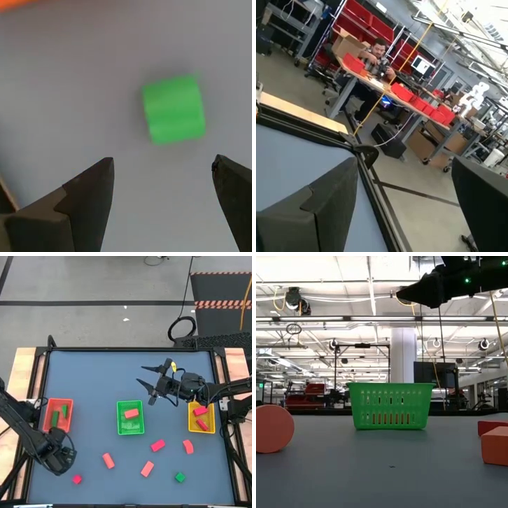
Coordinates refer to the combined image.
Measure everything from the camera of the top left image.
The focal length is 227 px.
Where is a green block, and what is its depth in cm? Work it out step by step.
Pixel: (173, 109)
Edge pixels: (168, 78), (179, 140)
Span in pixels = √((179 - 168)² + (140 - 78)²) = 63 px
Real span ≈ 3.9 cm
Depth = focal length · real span / span in pixels = 227 · 3.9 / 63 = 14.1 cm
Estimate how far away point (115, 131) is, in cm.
15.8
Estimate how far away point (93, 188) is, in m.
0.07
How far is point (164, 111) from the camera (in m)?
0.13
